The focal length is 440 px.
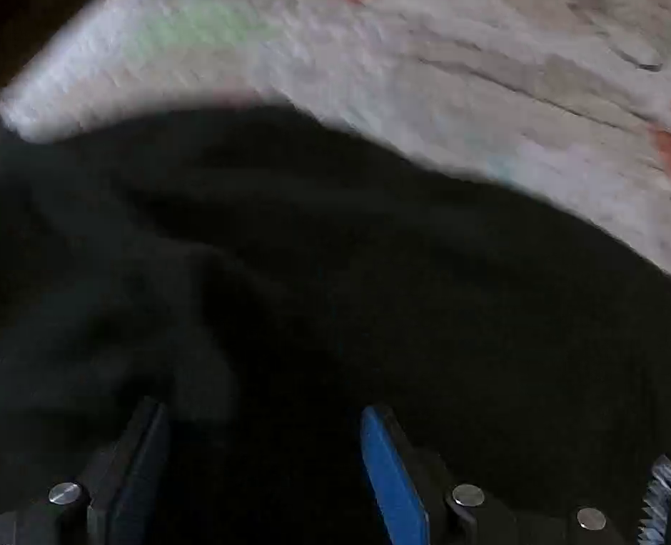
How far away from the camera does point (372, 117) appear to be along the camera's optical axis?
23.4cm

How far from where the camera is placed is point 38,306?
0.137 meters

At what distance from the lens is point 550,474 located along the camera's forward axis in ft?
0.443

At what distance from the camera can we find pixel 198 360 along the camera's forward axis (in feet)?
0.450

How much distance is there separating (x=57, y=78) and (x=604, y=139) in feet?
1.227

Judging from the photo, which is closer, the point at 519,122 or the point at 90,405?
the point at 90,405

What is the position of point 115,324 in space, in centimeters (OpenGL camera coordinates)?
(-7.6, -1.8, -13.8)

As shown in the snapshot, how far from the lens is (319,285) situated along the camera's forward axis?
163mm

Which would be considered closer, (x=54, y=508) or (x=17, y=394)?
(x=54, y=508)

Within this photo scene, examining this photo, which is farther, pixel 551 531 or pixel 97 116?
pixel 97 116

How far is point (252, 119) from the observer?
0.201 m

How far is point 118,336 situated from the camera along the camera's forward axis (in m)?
0.136

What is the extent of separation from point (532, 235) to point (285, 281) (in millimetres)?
115

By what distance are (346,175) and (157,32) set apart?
7.15 inches

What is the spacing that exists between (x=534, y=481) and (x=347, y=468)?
0.228 feet

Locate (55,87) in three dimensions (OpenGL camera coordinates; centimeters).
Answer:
(-17.6, 12.5, -22.4)

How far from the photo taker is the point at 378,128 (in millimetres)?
230

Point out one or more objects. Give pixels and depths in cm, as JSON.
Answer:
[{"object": "pants", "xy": [342, 266], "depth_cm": 16.9}]
